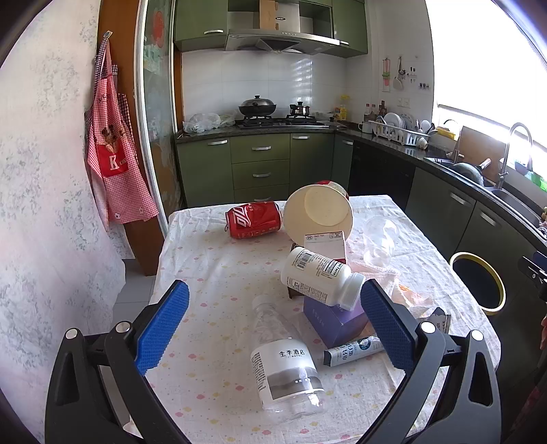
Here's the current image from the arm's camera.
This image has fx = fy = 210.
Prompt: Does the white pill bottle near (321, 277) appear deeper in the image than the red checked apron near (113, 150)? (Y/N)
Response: N

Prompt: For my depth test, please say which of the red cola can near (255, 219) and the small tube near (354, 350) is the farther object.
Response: Out of the red cola can near (255, 219) and the small tube near (354, 350), the one further from the camera is the red cola can.

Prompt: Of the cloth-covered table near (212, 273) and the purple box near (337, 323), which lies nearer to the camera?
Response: Between the cloth-covered table near (212, 273) and the purple box near (337, 323), the one more in the foreground is the purple box.

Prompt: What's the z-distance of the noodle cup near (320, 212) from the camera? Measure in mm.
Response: The noodle cup near (320, 212) appears at a camera distance of 376 millimeters.

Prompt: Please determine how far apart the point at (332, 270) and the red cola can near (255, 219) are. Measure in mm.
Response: The real-world distance between the point at (332, 270) and the red cola can near (255, 219) is approximately 261 millimeters.

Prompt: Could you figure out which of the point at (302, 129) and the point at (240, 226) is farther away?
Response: Comparing the point at (302, 129) with the point at (240, 226), the object at greater depth is the point at (302, 129).

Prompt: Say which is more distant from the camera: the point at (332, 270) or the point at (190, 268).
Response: Measured from the camera, the farther of the point at (332, 270) and the point at (190, 268) is the point at (190, 268).

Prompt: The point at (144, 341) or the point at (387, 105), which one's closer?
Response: Of the point at (144, 341) and the point at (387, 105), the one nearer the lens is the point at (144, 341).

